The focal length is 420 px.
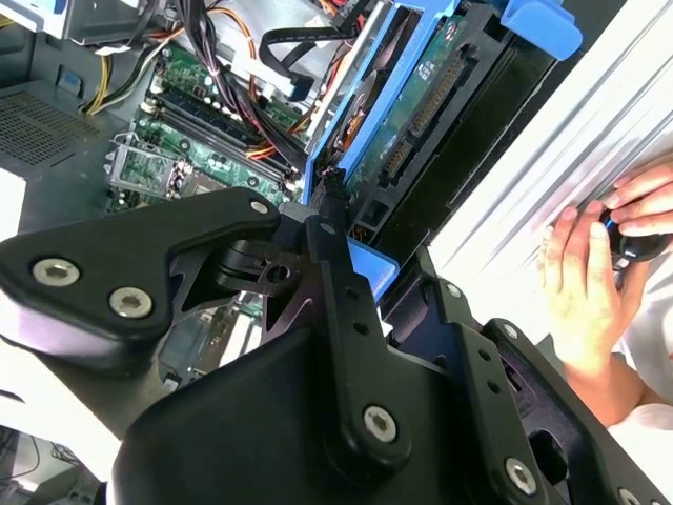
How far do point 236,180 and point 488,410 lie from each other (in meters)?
0.389

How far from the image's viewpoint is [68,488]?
197.6cm

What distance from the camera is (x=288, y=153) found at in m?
0.335

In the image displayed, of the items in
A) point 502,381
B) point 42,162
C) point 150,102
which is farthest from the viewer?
point 150,102

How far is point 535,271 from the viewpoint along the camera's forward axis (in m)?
0.480

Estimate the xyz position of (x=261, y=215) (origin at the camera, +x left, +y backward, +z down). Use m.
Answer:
(0.019, -0.106, -0.009)

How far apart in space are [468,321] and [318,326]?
0.051m

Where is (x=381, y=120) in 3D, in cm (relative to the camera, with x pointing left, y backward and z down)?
(-1.5, -13.7, -4.3)

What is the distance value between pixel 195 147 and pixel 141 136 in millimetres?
52

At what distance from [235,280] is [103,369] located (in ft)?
0.155

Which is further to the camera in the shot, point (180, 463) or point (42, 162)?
point (42, 162)

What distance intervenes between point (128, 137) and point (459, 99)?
14.96 inches

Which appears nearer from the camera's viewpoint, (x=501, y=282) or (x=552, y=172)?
(x=552, y=172)

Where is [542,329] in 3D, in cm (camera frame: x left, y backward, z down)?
(-26.2, -52.4, 10.0)

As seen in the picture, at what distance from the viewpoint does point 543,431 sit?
9.9 centimetres

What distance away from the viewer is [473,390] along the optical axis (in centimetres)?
8.0

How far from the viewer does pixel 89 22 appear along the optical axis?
25.3 cm

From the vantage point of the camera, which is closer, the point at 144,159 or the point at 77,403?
the point at 77,403

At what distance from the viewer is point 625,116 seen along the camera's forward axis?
15.32 inches

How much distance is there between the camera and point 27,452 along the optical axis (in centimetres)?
214.6

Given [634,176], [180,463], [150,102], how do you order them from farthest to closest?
[634,176] > [150,102] > [180,463]

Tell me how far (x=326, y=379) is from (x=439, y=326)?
0.048 metres

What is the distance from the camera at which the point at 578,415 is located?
0.304ft
